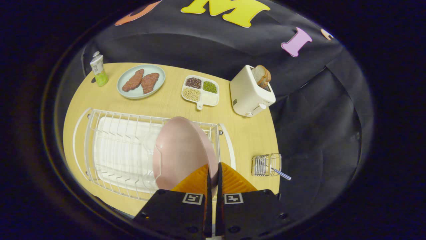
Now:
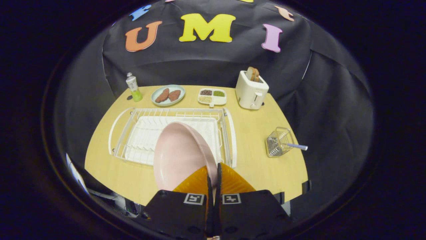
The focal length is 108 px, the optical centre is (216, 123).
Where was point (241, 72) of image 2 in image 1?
[247, 67]
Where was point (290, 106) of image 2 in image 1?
[276, 106]
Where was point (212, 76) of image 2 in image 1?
[205, 60]
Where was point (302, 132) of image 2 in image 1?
[281, 137]
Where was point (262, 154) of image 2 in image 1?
[247, 173]
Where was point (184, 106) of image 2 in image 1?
[161, 102]
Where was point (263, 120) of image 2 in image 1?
[254, 131]
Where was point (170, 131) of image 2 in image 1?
hidden
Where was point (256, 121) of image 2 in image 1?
[246, 133]
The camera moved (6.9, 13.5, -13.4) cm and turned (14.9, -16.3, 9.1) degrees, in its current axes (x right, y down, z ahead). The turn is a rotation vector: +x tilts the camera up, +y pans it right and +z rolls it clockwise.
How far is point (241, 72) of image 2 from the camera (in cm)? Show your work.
Same point in image 1: (247, 67)
Lens distortion: too large to triangulate
Estimated depth ≈ 54.0 cm
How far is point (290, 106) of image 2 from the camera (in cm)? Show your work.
Same point in image 1: (276, 106)
Lens distortion: too large to triangulate
Estimated depth ≈ 90.8 cm
